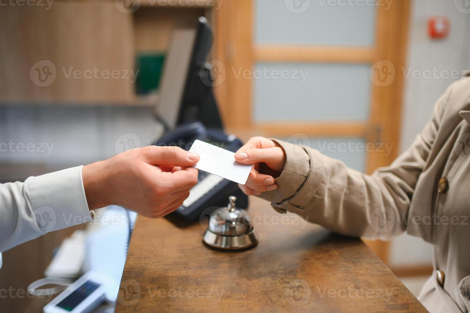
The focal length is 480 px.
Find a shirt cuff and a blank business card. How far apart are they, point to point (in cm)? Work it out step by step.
Shirt cuff: at (59, 199), depth: about 64.7 cm
Blank business card: at (220, 162), depth: about 66.1 cm
Offset in the image plane: about 22.2 cm
Depth offset = 66.1 - 64.7 = 1.4 cm
Total distance = sqrt(offset in the image plane^2 + depth offset^2) = sqrt(22.2^2 + 1.4^2) = 22.2 cm
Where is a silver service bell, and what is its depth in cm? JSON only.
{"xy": [230, 228], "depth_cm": 69.4}
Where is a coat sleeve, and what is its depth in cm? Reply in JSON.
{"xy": [354, 187], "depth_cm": 74.5}
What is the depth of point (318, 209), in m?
0.723
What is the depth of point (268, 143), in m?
0.718
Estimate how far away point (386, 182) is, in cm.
78.7
